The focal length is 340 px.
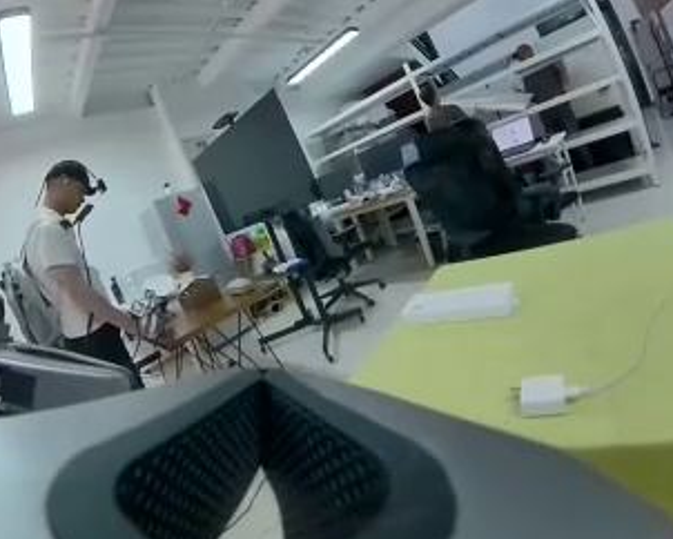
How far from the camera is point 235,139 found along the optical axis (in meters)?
2.035

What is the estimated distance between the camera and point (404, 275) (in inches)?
126.62

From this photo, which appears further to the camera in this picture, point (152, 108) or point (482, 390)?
point (152, 108)

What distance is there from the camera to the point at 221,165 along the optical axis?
2.252 metres

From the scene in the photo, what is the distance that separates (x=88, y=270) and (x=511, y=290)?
147.8cm

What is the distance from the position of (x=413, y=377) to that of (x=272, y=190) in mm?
1718

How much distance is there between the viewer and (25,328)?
3.413 ft

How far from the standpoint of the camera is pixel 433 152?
1766 millimetres

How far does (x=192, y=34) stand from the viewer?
2.293 m

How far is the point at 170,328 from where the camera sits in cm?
139.4

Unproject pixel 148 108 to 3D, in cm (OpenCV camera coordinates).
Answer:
(-204.5, -175.0, 301.9)

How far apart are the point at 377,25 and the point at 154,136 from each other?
3060 mm

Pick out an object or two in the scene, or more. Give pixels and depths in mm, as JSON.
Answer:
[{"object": "charger", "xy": [544, 397], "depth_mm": 380}]

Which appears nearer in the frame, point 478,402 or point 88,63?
point 478,402

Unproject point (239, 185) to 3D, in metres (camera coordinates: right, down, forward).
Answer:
(-0.676, -0.582, 2.240)

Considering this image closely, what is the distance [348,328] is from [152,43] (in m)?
2.983

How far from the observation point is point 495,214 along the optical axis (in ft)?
6.176

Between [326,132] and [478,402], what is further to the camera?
[326,132]
